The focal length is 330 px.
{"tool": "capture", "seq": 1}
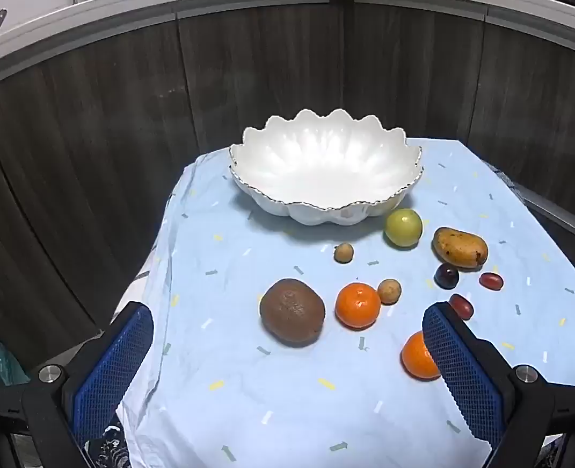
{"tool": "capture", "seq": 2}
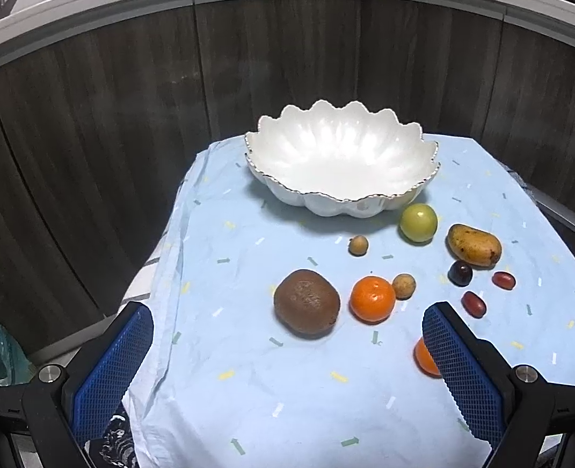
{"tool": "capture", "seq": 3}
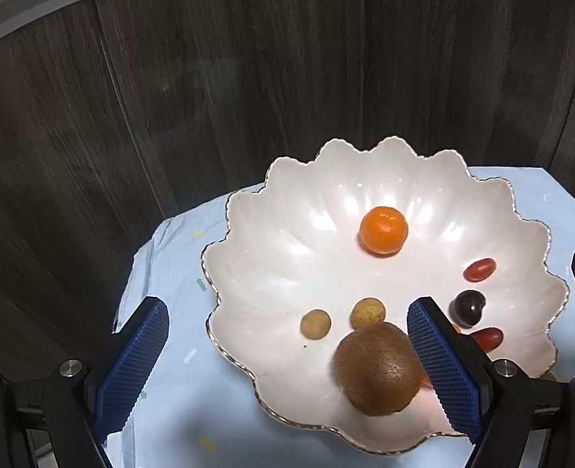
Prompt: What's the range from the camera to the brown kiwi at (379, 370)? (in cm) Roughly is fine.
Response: 18 centimeters

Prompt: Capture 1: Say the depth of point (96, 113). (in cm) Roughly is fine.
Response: 49 centimeters

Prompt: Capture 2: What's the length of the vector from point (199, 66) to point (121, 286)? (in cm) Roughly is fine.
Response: 53 centimeters

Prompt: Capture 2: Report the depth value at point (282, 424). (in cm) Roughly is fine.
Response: 24 centimeters

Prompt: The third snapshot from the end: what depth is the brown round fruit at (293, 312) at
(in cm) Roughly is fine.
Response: 29 centimeters

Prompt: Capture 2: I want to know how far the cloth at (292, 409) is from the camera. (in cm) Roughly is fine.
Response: 25 centimeters

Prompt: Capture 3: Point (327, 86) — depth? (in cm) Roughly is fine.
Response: 53 centimeters

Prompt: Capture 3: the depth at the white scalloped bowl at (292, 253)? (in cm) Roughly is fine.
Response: 30 centimeters

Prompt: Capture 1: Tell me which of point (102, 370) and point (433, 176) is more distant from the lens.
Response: Point (433, 176)

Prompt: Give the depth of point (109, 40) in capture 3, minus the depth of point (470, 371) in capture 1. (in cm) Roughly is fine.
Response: 19 centimeters

